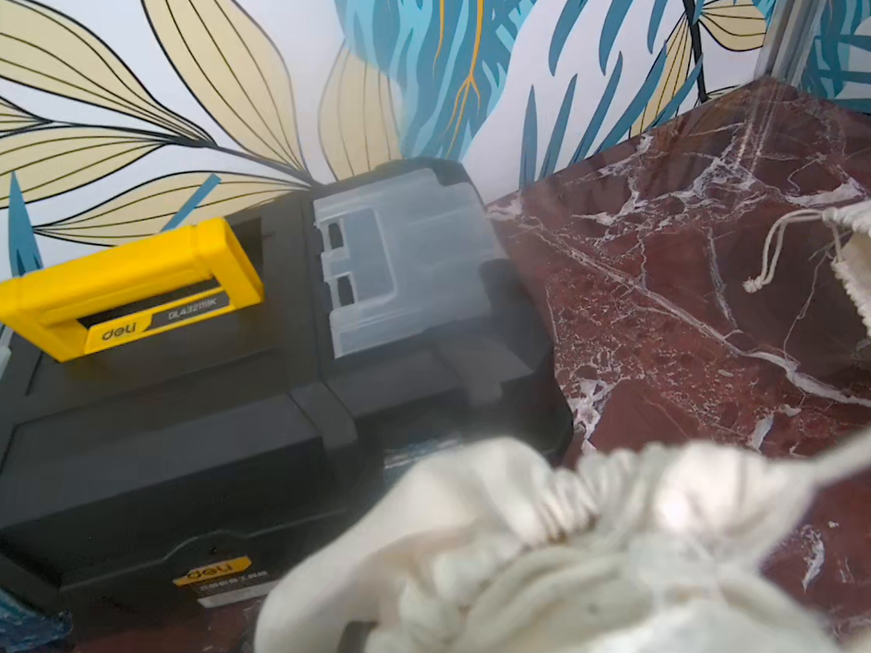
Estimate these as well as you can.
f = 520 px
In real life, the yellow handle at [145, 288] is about 125 millimeters long.
